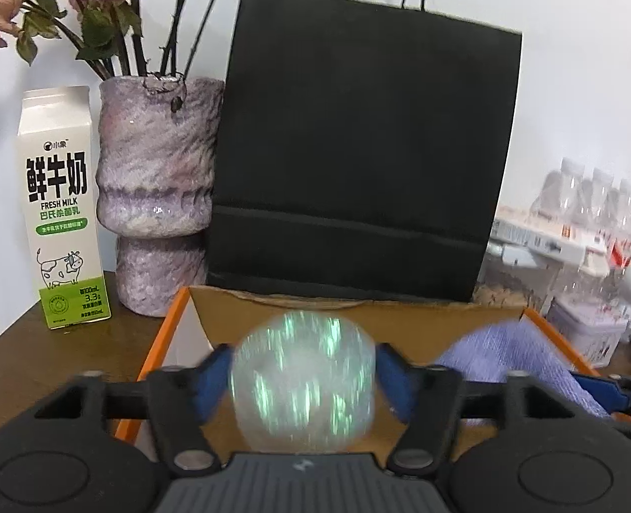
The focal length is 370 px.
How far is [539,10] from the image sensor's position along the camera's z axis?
335 mm

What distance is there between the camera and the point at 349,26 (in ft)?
0.89

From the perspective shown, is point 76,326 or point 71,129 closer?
point 71,129

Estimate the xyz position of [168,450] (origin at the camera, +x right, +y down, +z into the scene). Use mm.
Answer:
(-28, 37, 61)

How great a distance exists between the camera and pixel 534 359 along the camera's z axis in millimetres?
174

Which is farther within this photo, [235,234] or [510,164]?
[510,164]

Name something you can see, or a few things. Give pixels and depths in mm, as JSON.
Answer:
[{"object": "milk carton", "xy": [61, 216], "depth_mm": 284}, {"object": "vase", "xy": [155, 196], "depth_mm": 309}, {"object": "bench", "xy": [5, 366], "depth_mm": 244}, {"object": "open cardboard box", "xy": [407, 321], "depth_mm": 327}, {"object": "tall black paper bag", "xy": [366, 150], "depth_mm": 307}]

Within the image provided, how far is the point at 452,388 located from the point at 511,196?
0.42 m

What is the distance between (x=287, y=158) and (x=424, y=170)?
119 mm

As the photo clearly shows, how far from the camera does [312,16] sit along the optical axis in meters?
0.27

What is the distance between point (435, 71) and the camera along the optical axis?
0.28m

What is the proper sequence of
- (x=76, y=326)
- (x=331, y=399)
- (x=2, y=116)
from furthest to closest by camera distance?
(x=2, y=116) → (x=76, y=326) → (x=331, y=399)

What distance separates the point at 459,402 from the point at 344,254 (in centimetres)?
25.9

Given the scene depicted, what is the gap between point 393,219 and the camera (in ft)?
1.07

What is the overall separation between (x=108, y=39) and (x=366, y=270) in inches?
12.97

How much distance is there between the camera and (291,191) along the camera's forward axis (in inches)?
12.63

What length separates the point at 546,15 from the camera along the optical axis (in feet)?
1.10

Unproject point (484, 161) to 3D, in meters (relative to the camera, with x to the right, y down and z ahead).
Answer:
(0.149, -0.083, 0.297)
